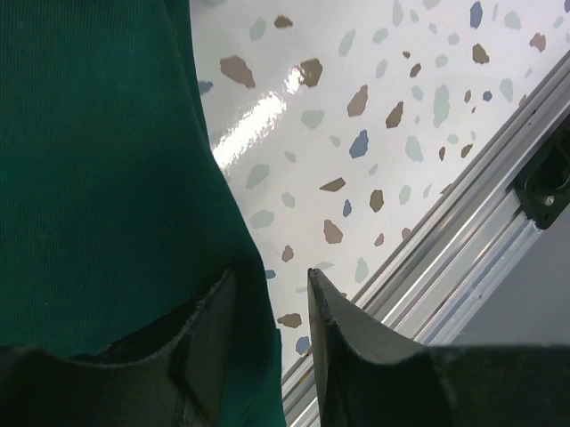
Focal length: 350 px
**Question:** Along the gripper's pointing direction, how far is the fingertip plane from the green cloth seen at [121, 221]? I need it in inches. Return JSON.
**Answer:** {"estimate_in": 1.1}

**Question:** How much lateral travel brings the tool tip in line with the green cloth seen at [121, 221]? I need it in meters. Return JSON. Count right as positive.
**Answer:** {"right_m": -0.072}

